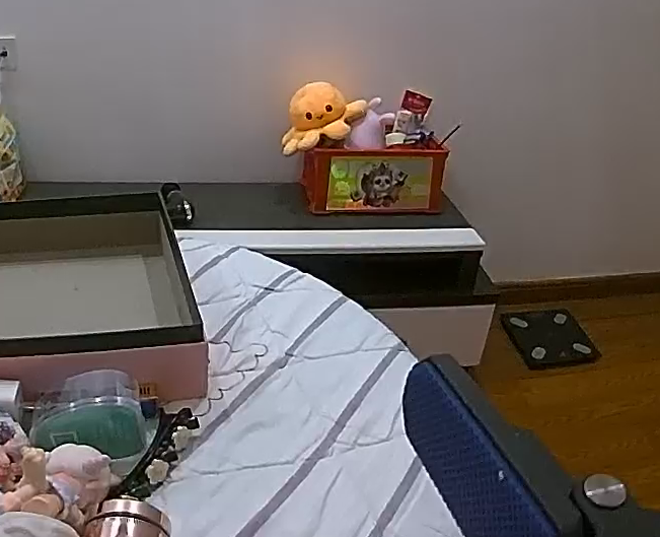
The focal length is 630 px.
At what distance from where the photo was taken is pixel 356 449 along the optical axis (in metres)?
0.39

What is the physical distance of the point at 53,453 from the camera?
312mm

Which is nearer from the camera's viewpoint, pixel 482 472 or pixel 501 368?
pixel 482 472

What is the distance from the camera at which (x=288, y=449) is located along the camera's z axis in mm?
381

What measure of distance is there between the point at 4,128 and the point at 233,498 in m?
1.30

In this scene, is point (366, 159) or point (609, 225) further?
point (609, 225)

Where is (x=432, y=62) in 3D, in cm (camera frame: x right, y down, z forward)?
(28.7, -51.6, 156.3)

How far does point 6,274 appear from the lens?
514mm

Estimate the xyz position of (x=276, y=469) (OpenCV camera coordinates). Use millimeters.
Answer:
(-27, 121, 365)

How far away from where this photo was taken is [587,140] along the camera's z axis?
1.75 metres

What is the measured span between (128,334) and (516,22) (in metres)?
1.51

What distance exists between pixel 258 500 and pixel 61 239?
0.34 m

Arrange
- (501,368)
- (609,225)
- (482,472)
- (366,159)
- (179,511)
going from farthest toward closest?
(609,225) → (501,368) → (366,159) → (179,511) → (482,472)

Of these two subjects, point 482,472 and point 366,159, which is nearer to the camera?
point 482,472

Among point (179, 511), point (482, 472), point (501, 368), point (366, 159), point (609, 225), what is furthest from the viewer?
point (609, 225)

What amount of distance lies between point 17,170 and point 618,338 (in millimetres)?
1803

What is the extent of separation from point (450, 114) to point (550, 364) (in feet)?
2.40

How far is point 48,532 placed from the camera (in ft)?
0.82

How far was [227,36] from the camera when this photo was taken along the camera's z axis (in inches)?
56.32

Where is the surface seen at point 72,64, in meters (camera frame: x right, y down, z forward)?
(-0.619, -0.501, 1.380)

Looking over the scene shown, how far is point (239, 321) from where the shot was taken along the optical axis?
0.50 metres

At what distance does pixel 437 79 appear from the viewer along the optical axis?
1.59 meters

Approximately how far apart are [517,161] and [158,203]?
1.38 metres
